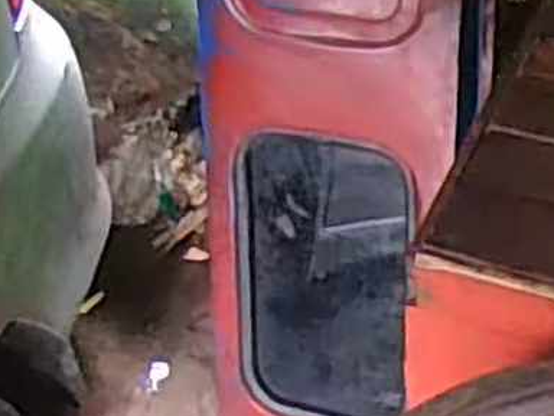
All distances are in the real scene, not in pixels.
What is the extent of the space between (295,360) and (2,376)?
397 millimetres

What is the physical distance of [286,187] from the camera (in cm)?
145.2

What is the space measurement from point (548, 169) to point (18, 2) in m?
0.761

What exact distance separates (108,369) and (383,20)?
0.893 metres

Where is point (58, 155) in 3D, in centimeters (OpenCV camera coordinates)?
(-30.1, -7.4, 152.5)

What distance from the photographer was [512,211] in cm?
103.1

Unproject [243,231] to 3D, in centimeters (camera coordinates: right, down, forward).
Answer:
(-4.5, 3.2, 149.1)

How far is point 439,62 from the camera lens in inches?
49.44

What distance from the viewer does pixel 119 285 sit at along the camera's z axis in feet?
6.686

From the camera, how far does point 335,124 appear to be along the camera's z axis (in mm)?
1380

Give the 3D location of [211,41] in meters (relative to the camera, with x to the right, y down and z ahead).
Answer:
(-0.084, -0.216, 1.401)

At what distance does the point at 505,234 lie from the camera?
102.7cm

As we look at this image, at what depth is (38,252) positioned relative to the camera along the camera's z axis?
1.506 metres

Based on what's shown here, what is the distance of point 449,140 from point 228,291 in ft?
1.357

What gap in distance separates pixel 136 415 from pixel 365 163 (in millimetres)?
670

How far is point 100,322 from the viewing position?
197.8cm

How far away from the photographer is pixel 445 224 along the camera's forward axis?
1.075 m
